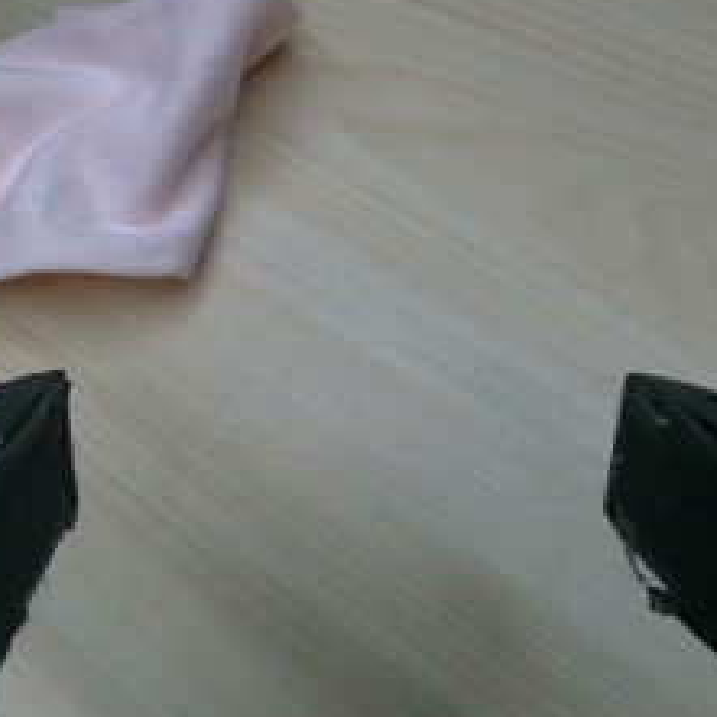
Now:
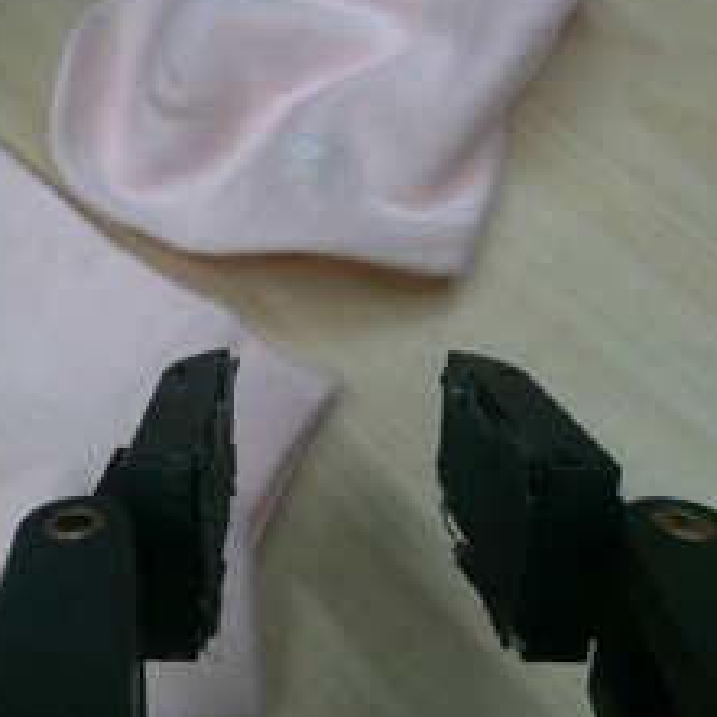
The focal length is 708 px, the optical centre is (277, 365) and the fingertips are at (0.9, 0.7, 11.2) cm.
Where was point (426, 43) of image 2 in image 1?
[138, 88]
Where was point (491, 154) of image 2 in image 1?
[209, 172]
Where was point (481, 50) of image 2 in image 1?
[172, 85]
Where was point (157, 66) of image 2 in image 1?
out of view
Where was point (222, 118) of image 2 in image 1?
out of view
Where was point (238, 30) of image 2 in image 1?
out of view
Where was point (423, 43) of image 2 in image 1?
[136, 88]
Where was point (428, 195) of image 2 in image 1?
[152, 212]
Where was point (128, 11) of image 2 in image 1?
out of view
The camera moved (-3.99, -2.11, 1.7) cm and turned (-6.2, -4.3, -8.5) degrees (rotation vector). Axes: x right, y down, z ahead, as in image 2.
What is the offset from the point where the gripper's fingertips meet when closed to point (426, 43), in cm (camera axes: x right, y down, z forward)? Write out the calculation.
Match in image 1: (138, 88)
Lens distortion: small
Corrected for the turn = (138, 88) rotated by (6.2, 4.3, 8.5) degrees = (236, -16)
Disparity in x = 236 − 426 = -190 px
Pixels from centre = 236 − 277 = -41 px
Depth = (focal length × move right − pixels from centre × move ahead) / disparity = (708 × (-3.99) − (-41) × 1.7) / (-190) = (-2824.92 − (-69.7)) / (-190) = -2755.22 / (-190) = 14.5 cm
Right of the camera = (x − centre x) × depth / focal length = (426 − 277) × 14.5 / 708 = 3.1 cm
Down from the camera = (y − centre y) × depth / focal length = (43 − 365) × 14.5 / 708 = -6.6 cm
Offset = (right, down, depth) − fingertips = (3.1, -6.6, 14.5) − (0.9, 0.7, 11.2) = (2.2, -7.3, 3.3) cm
Between the fingers? no
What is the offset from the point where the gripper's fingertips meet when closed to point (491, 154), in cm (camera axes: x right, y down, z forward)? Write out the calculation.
Match in image 1: (209, 172)
Lens distortion: small
Corrected for the turn = (209, 172) rotated by (6.2, 4.3, 8.5) degrees = (297, 83)
Disparity in x = 297 − 491 = -194 px
Pixels from centre = 297 − 277 = 20 px
Depth = (focal length × move right − pixels from centre × move ahead) / disparity = (708 × (-3.99) − 20 × 1.7) / (-194) = (-2824.92 − 34) / (-194) = -2858.92 / (-194) = 14.7 cm
Right of the camera = (x − centre x) × depth / focal length = (491 − 277) × 14.7 / 708 = 4.4 cm
Down from the camera = (y − centre y) × depth / focal length = (154 − 365) × 14.7 / 708 = -4.4 cm
Offset = (right, down, depth) − fingertips = (4.4, -4.4, 14.7) − (0.9, 0.7, 11.2) = (3.5, -5.1, 3.5) cm
Between the fingers? no
